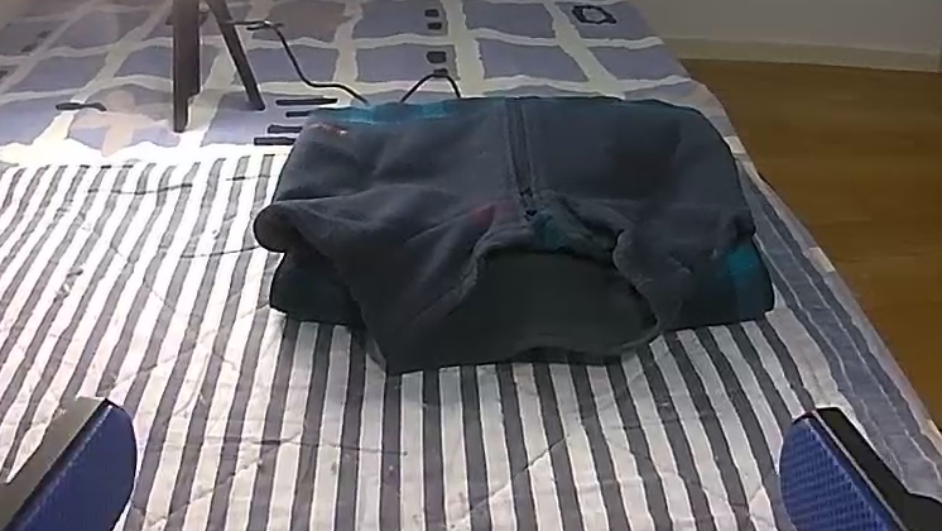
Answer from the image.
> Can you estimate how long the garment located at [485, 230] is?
Probably 0.306 meters.
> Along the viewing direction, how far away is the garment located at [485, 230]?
Somewhere near 0.457 meters.
